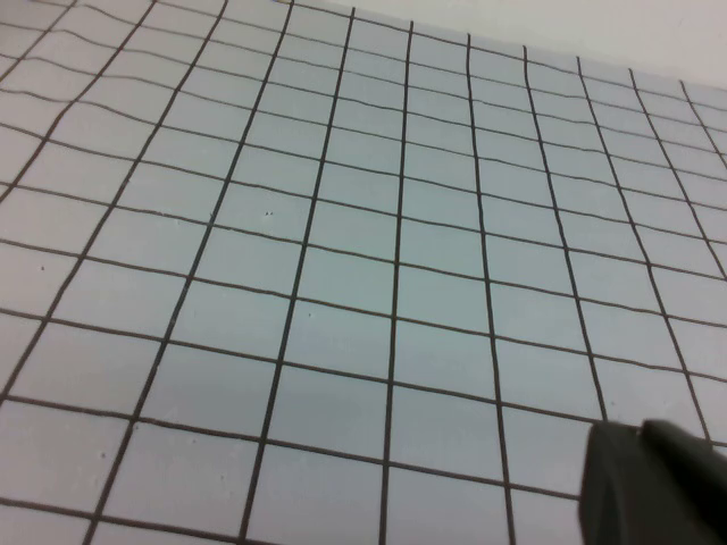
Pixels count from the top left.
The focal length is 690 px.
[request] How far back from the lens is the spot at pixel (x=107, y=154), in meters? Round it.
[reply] 0.38 m
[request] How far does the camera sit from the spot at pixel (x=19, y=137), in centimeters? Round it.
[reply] 37 cm
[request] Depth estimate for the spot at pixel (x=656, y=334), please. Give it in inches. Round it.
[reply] 15 in
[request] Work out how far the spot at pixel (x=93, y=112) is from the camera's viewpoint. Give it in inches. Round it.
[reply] 16 in
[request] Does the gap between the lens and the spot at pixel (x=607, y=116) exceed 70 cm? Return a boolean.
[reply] False
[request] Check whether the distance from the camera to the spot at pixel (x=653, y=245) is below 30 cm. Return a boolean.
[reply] False
